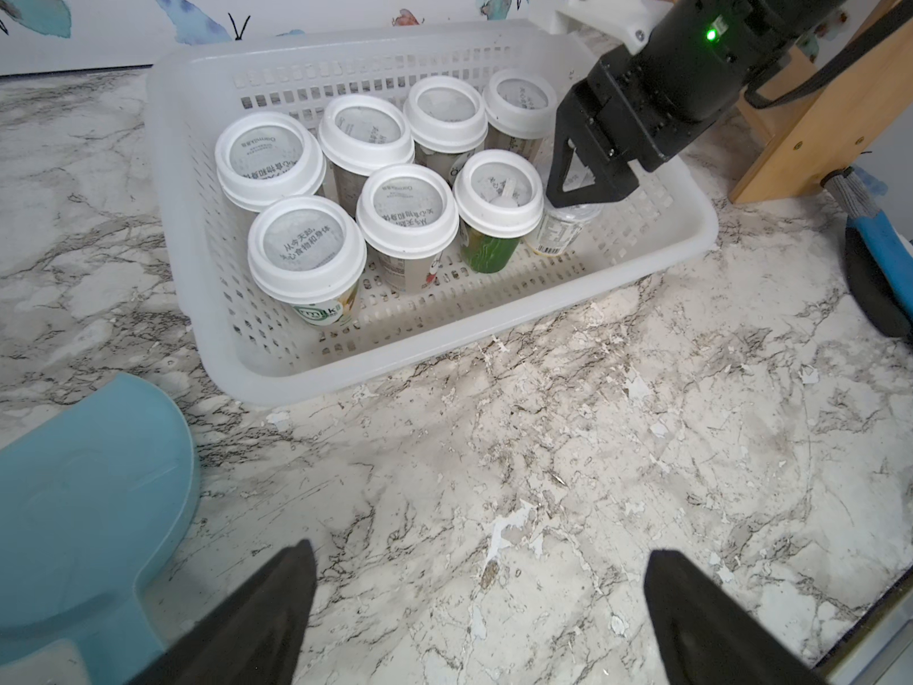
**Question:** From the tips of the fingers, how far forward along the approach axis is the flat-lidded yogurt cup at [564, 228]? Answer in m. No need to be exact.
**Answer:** 0.27 meters

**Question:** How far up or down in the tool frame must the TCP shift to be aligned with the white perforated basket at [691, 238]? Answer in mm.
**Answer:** 30 millimeters up

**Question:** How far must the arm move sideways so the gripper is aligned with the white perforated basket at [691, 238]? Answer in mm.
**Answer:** 152 millimeters to the right

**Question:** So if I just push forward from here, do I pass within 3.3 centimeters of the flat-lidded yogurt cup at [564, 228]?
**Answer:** No

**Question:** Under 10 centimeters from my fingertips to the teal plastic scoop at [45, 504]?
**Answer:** No

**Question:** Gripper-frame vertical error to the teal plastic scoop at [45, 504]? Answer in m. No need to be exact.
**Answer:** 0.10 meters down

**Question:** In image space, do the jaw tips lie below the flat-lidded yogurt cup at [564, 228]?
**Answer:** Yes

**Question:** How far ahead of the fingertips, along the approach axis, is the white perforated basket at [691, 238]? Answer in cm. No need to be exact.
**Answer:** 22 centimeters

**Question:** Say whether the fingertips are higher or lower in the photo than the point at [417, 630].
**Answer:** Higher

